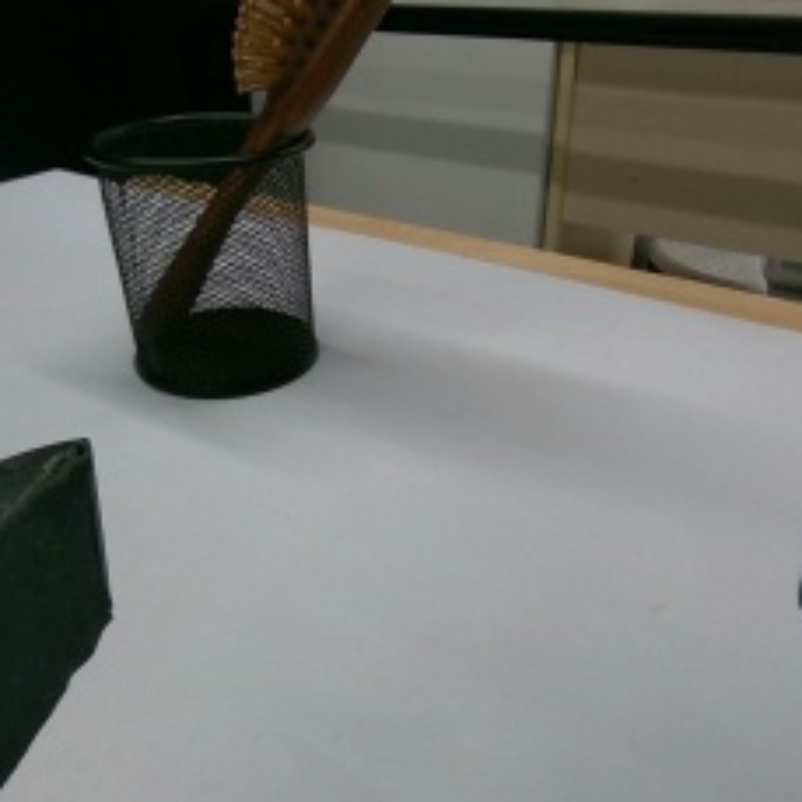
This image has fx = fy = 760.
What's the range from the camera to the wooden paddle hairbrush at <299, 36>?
26.5 cm.
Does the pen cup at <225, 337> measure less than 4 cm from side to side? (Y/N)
N.
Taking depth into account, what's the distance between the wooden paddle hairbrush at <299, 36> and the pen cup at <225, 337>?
11.4 cm.
